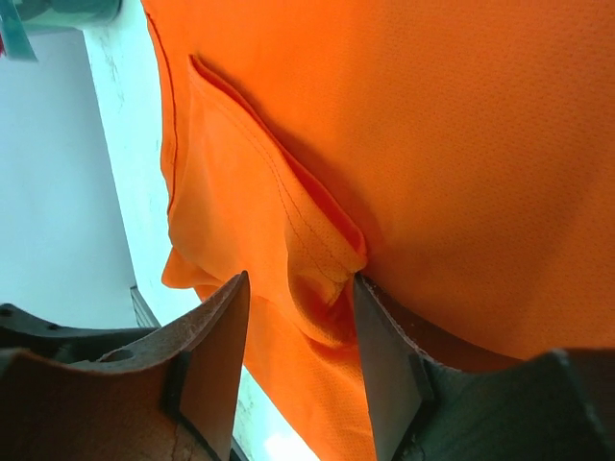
**Question:** Please report the distance between the lens and the spot at (414, 217).
**Answer:** Approx. 12.2cm.

**Question:** With the spot at (611, 131) as zero, what's the depth of the spot at (339, 40)?
**Answer:** Approx. 5.2cm.

**Question:** camera to the spot at (605, 265) longer than camera to the spot at (363, 303)?
**Answer:** No.

**Question:** Is the distance from the camera to the spot at (234, 253) smaller than the distance from the camera to the spot at (457, 70)?
**Answer:** No.

**Question:** Judging from the image, how far is the spot at (605, 265) from the spot at (363, 303)?
**Answer:** Approx. 6.6cm.

